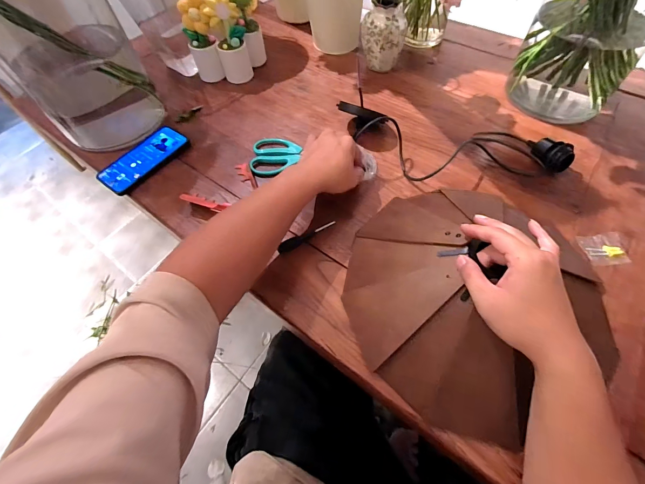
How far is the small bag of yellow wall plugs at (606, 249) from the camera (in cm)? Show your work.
Endpoints: (576, 237), (630, 260)
Actual size ≈ 8.7 cm
Size in pixels = √((630 − 576)² + (260 − 237)²) = 59 px
Focal length ≈ 320 px
Depth = focal length × actual size / size in pixels = 320 × 8.7 / 59 = 47.2 cm
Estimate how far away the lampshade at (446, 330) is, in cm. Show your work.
Endpoints: (406, 197), (607, 384)
Actual size ≈ 35.2 cm
Size in pixels = √((607 − 406)² + (384 − 197)²) = 275 px
Depth = focal length × actual size / size in pixels = 320 × 35.2 / 275 = 41.0 cm
